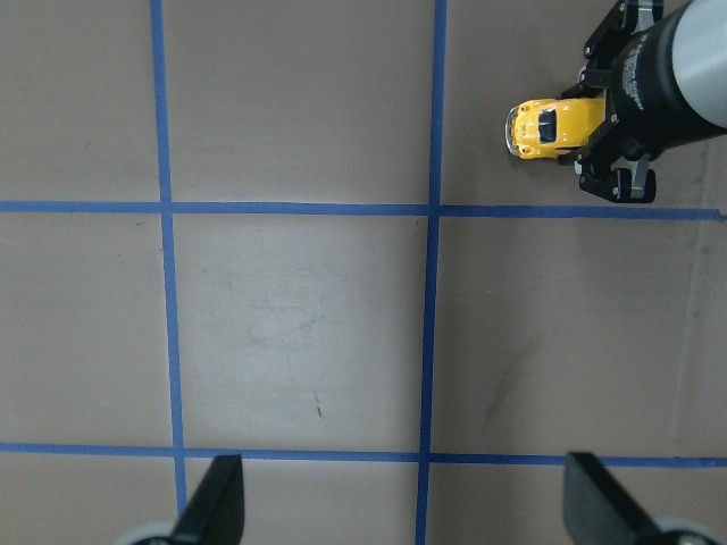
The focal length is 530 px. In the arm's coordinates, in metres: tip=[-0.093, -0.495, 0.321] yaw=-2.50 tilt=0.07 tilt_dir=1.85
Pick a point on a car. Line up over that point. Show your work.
Car: pixel (546, 127)
Going straight down, the gripper lands at: (388, 277)
Error right in the image ≈ 0.118 m
Error up in the image ≈ 0.126 m
Image right, in the arm's axes = (cos(yaw), sin(yaw)) = (cos(-2.50), sin(-2.50)) = (-0.801, -0.598)
Image up, in the arm's axes = (-sin(yaw), cos(yaw)) = (0.598, -0.801)
Move = error right × image right + error up × image up = 0.118 × (-0.801, -0.598) + 0.126 × (0.598, -0.801) = (-0.019, -0.171) m
New position = tip + move = (-0.093, -0.495) + (-0.019, -0.171) = (-0.112, -0.666) m
Length of the move = √((-0.019)² + (-0.171)²) = 0.172 m
Lined up before moving (within 0.02 m)? 0.172 ≥ 0.02, so no
